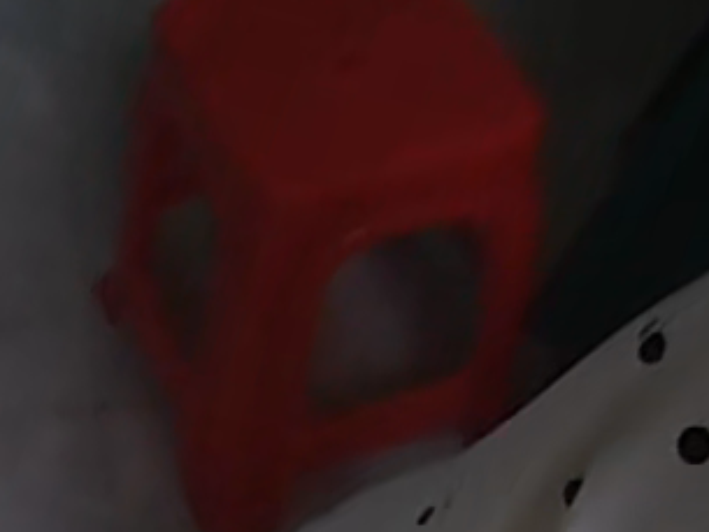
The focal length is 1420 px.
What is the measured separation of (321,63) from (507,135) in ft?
0.717

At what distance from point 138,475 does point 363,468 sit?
25.8 centimetres

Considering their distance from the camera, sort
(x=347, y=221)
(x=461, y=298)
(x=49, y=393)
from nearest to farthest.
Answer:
(x=347, y=221), (x=461, y=298), (x=49, y=393)

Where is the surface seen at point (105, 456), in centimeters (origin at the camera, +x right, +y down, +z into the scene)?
(-28.1, 21.6, 158.7)

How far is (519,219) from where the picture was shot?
4.591 feet

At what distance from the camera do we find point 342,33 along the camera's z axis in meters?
1.446

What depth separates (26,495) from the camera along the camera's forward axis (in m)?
1.525

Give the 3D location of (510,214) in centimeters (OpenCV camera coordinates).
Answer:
(15.0, -4.9, 138.9)

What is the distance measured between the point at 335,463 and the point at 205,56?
0.460 metres

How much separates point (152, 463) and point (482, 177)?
0.540 m

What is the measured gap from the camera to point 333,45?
143.7 cm

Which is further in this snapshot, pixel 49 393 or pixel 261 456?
pixel 49 393

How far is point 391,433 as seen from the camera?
153.1 centimetres

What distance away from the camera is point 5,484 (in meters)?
1.521

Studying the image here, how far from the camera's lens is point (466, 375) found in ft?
5.032

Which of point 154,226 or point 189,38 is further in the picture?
point 154,226

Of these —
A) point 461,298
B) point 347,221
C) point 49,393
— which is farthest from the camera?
point 49,393

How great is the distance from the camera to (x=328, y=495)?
60.33 inches

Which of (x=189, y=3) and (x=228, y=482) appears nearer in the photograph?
(x=189, y=3)

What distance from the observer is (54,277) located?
5.790ft

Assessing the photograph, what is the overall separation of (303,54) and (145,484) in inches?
20.50

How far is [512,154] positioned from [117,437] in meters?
0.571

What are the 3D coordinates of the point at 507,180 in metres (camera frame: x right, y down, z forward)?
(0.144, -0.081, 1.353)
